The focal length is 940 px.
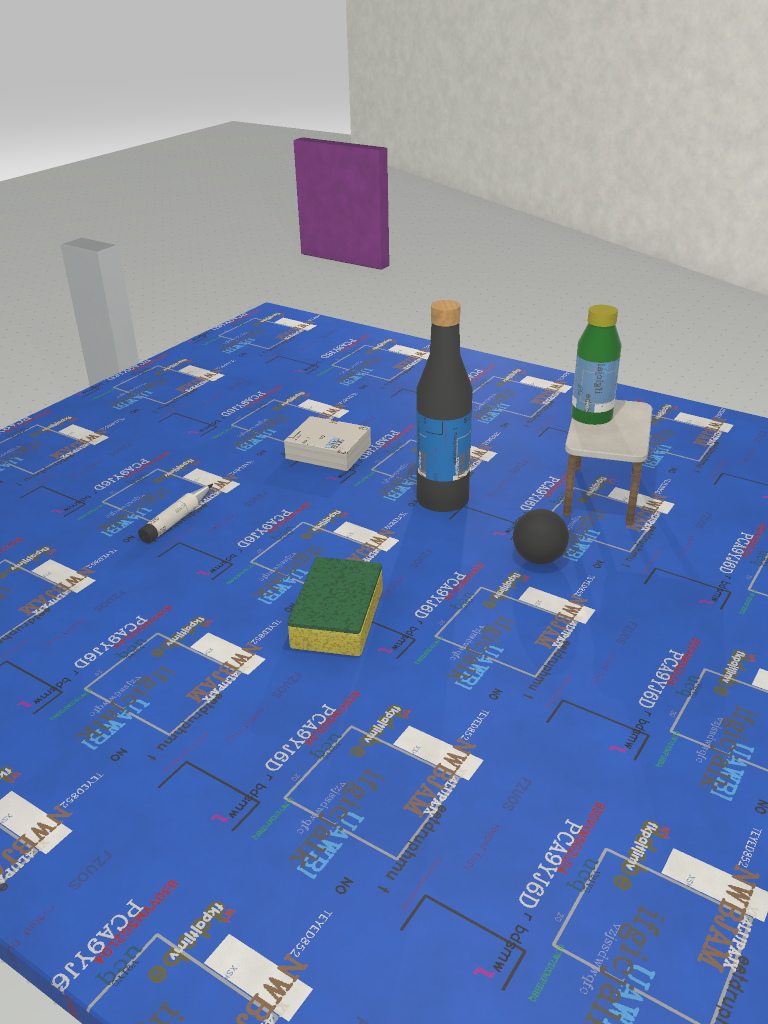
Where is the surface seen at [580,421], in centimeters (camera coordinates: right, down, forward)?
(21.6, -10.0, 103.9)

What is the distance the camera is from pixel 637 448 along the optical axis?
987mm

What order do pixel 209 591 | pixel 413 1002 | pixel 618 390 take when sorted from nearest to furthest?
1. pixel 413 1002
2. pixel 209 591
3. pixel 618 390

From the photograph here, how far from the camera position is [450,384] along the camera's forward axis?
3.218ft

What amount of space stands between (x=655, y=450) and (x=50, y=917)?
2.777 feet

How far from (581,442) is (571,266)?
312.6 centimetres

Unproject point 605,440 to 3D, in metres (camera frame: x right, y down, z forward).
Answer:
(0.236, -0.076, 1.003)

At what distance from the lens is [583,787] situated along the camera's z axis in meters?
0.726

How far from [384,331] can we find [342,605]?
0.746m

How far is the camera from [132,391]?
4.404 feet

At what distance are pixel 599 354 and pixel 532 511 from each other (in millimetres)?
184

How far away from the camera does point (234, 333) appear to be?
1.518 metres

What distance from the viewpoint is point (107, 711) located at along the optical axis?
0.806 m

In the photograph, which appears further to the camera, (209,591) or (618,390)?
(618,390)

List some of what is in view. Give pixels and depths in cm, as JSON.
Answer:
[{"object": "ball", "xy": [540, 536], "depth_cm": 93.6}]

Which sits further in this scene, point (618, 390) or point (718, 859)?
point (618, 390)

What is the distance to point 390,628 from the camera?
0.890 meters

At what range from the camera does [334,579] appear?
902mm
